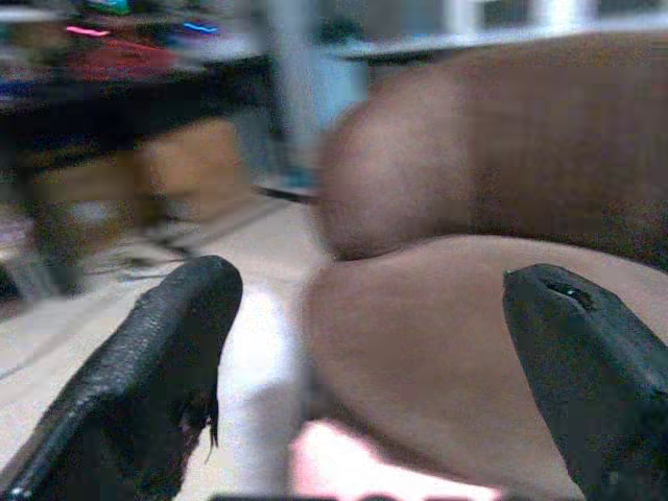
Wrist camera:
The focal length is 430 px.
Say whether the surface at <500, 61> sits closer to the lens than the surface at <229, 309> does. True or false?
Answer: false
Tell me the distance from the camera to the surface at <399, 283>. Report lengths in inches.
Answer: About 28.2 in from the camera.
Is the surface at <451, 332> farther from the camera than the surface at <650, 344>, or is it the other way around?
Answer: Farther: the surface at <451, 332>
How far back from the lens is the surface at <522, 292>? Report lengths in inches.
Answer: Approximately 3.6 in.
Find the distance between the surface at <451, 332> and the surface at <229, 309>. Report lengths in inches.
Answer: Estimated: 21.4 in.
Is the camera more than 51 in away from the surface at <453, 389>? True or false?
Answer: false
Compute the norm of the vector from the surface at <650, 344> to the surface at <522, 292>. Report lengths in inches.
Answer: 1.2 in
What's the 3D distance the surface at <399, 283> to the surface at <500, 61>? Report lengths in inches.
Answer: I get 19.9 in.
